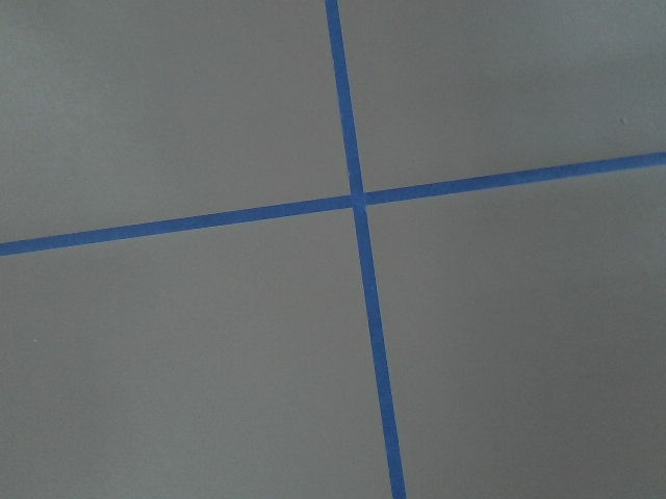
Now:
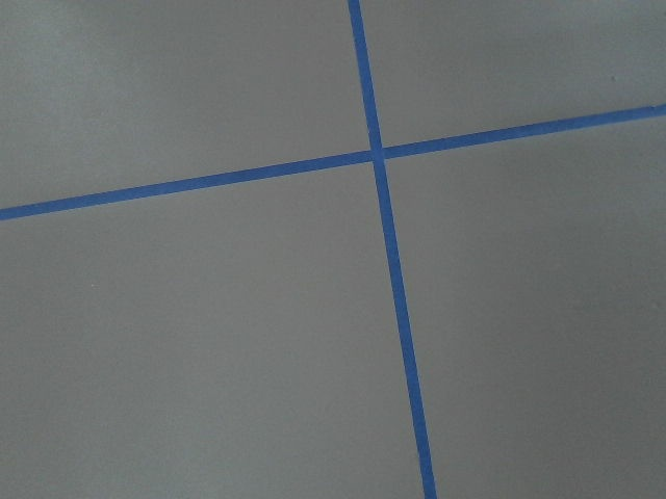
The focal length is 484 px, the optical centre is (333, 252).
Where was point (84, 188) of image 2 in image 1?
[46, 229]
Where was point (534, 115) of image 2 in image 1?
[532, 160]
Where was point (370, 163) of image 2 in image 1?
[351, 209]
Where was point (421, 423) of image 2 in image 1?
out of view
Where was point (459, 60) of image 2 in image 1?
[451, 99]
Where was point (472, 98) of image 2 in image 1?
[465, 140]
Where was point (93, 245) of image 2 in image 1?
[52, 291]
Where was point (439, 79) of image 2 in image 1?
[428, 119]
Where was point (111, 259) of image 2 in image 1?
[71, 306]
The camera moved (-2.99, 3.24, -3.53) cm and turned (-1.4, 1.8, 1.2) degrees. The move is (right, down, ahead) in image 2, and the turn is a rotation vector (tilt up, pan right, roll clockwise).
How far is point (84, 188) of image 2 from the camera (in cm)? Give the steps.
In image 1: (46, 229)
Lens distortion: small
Without the rotation = (46, 229) rotated by (1.4, -1.8, -1.2) degrees = (24, 223)
Shift in x = 24 - 84 = -60 px
Pixels from centre = 24 - 333 = -309 px
Depth = (focal length * move right - pixels from centre * move ahead) / shift = (484 * (-2.99) - (-309) * (-3.53)) / (-60) = (-1447.16 - 1090.77) / (-60) = -2537.93 / (-60) = 42.3 cm
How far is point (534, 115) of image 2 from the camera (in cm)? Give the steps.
In image 1: (532, 160)
Lens distortion: small
Without the rotation = (532, 160) rotated by (1.4, -1.8, -1.2) degrees = (513, 145)
Shift in y = 145 - 115 = 30 px
Pixels from centre = 145 - 252 = -107 px
Depth = (focal length * move down - pixels from centre * move ahead) / shift = (484 * 3.24 - (-107) * (-3.53)) / 30 = (1568.16 - 377.71) / 30 = 1190.45 / 30 = 39.7 cm
